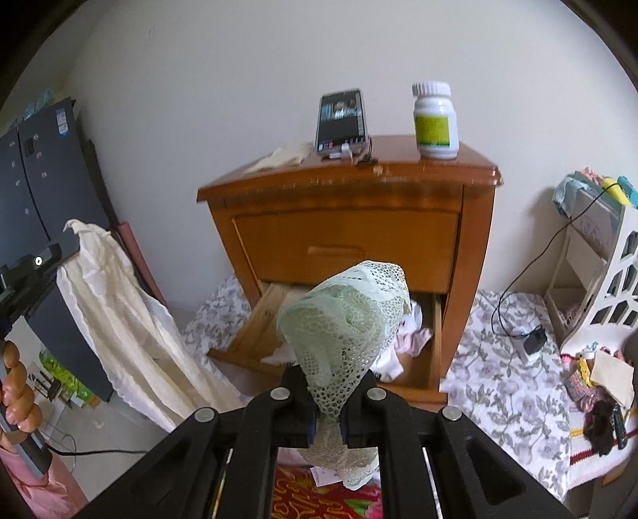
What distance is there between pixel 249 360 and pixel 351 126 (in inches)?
15.15

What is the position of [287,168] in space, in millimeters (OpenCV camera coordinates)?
(-52, -165, 331)

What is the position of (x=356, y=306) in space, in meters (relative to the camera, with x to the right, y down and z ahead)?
(0.013, 0.010, 0.096)

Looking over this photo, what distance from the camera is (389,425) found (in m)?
0.06

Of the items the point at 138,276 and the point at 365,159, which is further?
the point at 138,276

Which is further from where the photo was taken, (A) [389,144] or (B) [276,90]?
(B) [276,90]

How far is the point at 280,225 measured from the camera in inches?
15.82

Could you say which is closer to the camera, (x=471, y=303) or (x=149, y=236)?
(x=471, y=303)

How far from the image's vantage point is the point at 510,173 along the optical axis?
19.14 inches

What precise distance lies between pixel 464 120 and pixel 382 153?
39.1 cm

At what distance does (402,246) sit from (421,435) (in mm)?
322

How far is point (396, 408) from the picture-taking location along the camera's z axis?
70mm

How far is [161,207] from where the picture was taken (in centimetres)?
101.3

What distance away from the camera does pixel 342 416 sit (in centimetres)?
7.5

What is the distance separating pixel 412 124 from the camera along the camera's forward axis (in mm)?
518

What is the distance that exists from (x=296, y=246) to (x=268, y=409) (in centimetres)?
36.6

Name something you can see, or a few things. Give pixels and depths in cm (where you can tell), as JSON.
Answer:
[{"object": "propped phone", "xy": [341, 120], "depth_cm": 31.9}, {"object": "folded cloth", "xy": [279, 158]}, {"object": "white pill bottle", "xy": [435, 120], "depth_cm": 22.5}, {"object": "dark cabinet", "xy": [36, 180]}, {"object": "floral mat", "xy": [499, 383], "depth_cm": 45.3}, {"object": "white cut-out rack", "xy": [610, 288]}]

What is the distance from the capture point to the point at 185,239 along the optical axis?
1106mm
